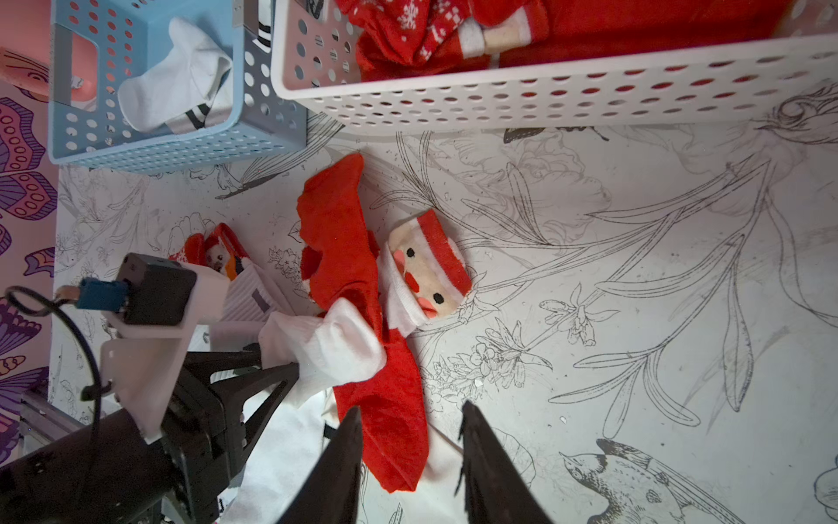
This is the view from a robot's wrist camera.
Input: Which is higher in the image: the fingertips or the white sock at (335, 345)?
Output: the white sock at (335, 345)
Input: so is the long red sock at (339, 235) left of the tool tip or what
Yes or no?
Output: yes
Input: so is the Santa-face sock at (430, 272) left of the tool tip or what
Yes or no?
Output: no
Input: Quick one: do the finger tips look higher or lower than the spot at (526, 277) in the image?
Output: lower
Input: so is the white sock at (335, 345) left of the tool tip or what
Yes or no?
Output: yes
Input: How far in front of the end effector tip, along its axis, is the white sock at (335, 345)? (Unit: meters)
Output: 0.108
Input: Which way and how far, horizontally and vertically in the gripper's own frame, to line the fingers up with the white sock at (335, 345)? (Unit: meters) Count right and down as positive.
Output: -0.059, 0.067
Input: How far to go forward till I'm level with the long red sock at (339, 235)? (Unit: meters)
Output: 0.142
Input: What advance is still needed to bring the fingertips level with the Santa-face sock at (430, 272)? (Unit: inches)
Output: 4.9
